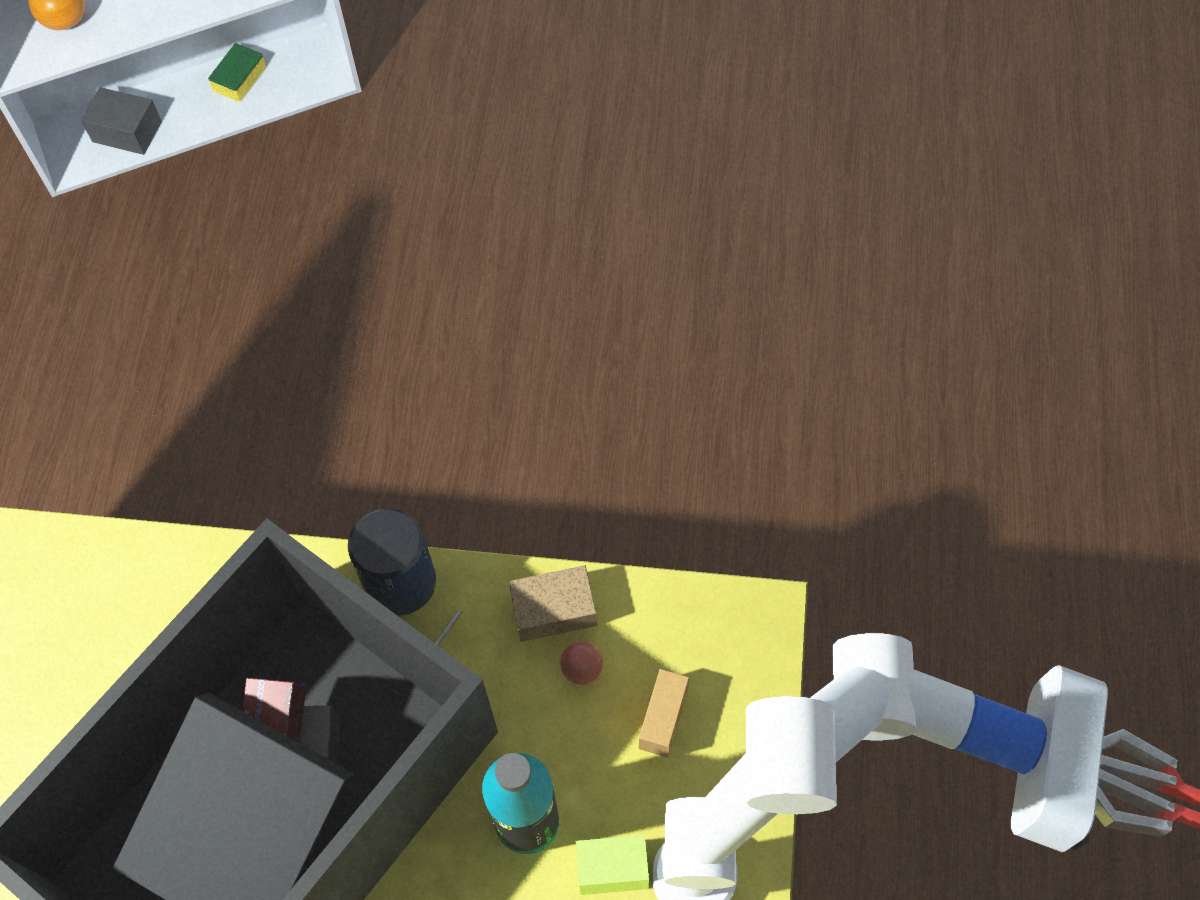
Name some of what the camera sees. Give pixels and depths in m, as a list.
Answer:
- can (392, 560): 1.463 m
- box (553, 603): 1.516 m

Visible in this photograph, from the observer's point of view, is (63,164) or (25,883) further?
(63,164)

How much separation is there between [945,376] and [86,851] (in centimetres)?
151.9

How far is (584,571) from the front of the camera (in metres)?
1.531

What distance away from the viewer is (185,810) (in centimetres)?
135.6

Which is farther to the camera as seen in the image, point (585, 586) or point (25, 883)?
point (585, 586)

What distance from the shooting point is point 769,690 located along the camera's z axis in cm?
151.2

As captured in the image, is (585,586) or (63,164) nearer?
(585,586)

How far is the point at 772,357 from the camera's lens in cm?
246.1

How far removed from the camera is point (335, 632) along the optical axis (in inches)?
60.84

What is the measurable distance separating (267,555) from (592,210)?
130.1 cm

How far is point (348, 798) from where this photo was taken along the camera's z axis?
4.824 ft

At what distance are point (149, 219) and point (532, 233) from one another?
2.156 feet

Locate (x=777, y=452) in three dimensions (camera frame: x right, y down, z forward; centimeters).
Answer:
(27.8, 0.4, 238.5)

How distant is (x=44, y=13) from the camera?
2385 millimetres

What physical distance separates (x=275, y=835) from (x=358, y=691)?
0.207 m

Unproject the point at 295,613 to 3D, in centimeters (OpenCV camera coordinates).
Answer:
(-31.1, 16.7, 155.5)

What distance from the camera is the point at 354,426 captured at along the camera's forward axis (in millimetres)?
2421
